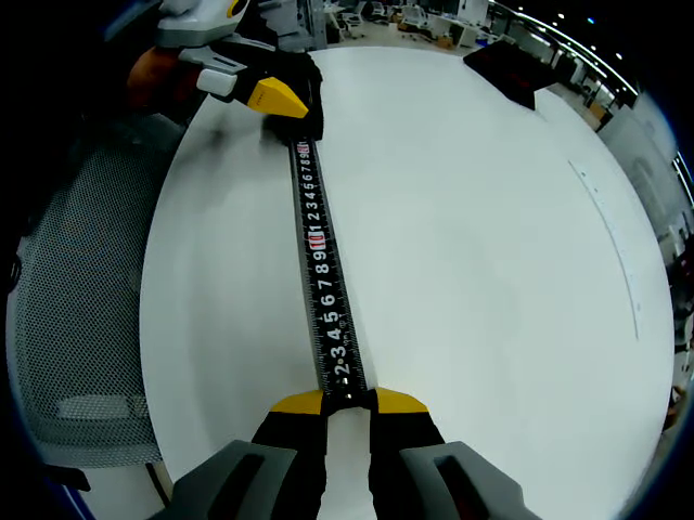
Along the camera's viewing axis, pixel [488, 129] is 0.194 m out.
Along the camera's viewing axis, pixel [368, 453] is 0.110 m out.
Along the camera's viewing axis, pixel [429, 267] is 0.148 m out.
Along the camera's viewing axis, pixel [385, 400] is 0.091 m out.
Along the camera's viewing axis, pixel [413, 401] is 0.088 m out.
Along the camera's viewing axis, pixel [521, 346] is 0.126 m out.
